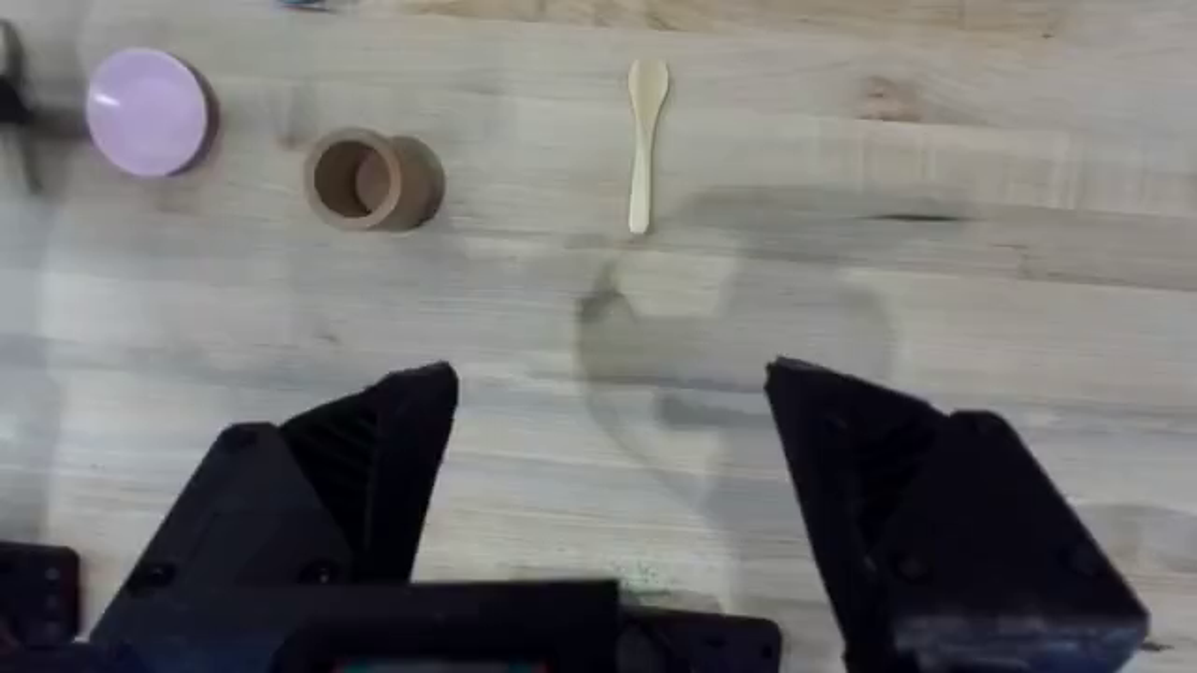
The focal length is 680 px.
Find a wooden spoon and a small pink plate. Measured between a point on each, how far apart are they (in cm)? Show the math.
Wooden spoon: pixel (649, 73), depth ≈ 42.6 cm
Small pink plate: pixel (146, 101), depth ≈ 44.1 cm
Offset across the image ≈ 32.4 cm
Depth offset = 44.1 - 42.6 = 1.5 cm
Total distance = √(offset across the image² + depth offset²) = √(32.4² + 1.5²) = 32.4 cm
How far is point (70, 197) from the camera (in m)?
0.456
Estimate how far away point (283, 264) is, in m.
0.455
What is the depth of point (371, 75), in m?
0.437
